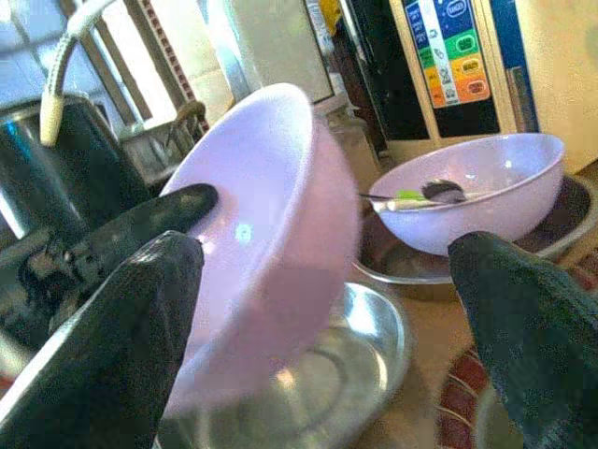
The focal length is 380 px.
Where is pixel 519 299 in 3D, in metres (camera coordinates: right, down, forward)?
(0.041, 0.015, 0.069)

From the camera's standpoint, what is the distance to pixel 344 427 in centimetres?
17.1

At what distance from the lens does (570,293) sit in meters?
0.065

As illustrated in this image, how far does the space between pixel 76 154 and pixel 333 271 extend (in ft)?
1.163

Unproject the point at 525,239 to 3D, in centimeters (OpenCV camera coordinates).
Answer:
(15.0, 1.3, 24.7)

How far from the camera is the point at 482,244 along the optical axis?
3.43 inches

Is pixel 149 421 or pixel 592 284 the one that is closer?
pixel 149 421

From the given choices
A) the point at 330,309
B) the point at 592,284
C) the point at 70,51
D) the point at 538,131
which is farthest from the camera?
the point at 70,51

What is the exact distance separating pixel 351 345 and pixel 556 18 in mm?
275

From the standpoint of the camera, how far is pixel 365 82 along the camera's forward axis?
0.453m

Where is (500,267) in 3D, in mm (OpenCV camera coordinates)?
(41, 10, 75)

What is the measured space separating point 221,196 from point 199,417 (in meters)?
0.128

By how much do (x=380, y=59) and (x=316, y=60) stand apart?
0.234 feet

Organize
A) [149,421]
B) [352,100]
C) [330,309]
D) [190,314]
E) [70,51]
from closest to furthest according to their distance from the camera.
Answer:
1. [149,421]
2. [190,314]
3. [330,309]
4. [70,51]
5. [352,100]

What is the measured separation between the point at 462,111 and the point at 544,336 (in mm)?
330

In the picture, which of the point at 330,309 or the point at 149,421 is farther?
the point at 330,309

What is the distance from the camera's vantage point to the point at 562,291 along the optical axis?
64mm

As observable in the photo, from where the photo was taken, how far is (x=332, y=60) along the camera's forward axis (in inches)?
16.91

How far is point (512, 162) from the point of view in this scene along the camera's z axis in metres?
0.303

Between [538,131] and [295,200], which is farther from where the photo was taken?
[538,131]

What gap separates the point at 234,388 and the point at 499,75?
1.023 feet

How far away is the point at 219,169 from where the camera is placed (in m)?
0.221

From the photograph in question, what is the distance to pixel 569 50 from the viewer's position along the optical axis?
0.280 metres
